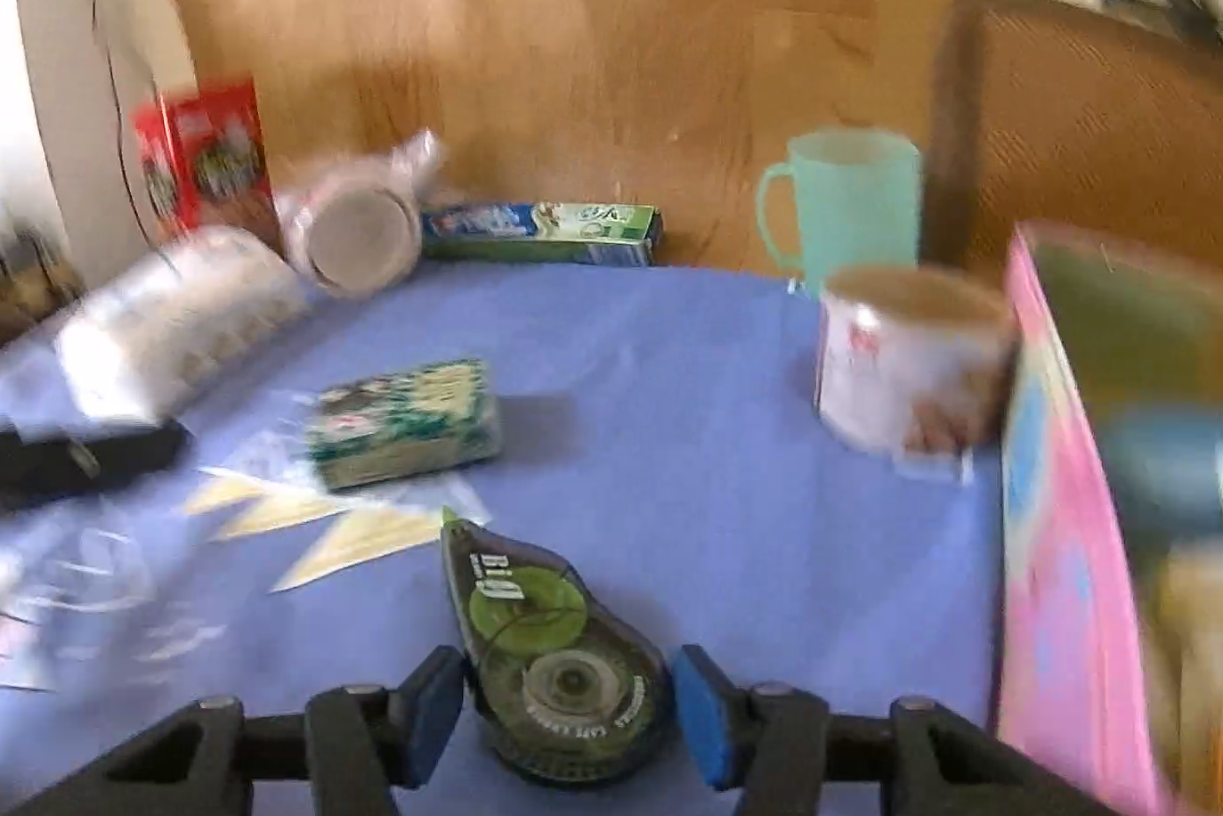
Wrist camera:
nearest to cam (the correction tape near (553, 654)|the green packet near (406, 422))	the correction tape
est. length of the green packet near (406, 422)	7.9 cm
